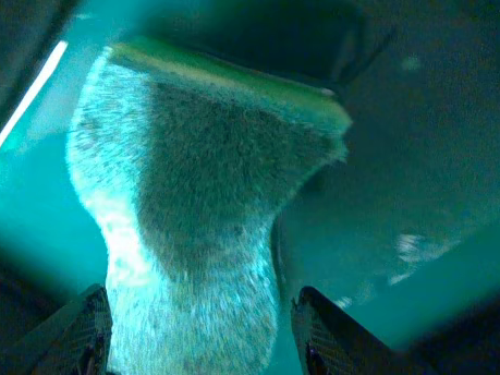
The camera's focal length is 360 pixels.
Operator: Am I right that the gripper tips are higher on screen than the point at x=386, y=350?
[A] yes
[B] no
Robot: A
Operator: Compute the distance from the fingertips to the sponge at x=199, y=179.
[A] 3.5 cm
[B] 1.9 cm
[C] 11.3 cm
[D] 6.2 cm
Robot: A
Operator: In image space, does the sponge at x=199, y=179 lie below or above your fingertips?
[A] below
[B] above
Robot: B
